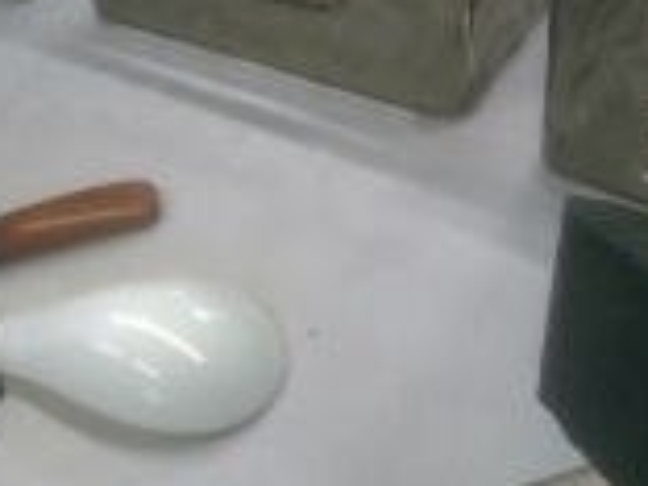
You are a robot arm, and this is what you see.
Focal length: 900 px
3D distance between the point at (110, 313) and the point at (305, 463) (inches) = 2.5
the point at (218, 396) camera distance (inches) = 8.5
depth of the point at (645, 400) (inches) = 3.5
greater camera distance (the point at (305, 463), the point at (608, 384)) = point at (305, 463)
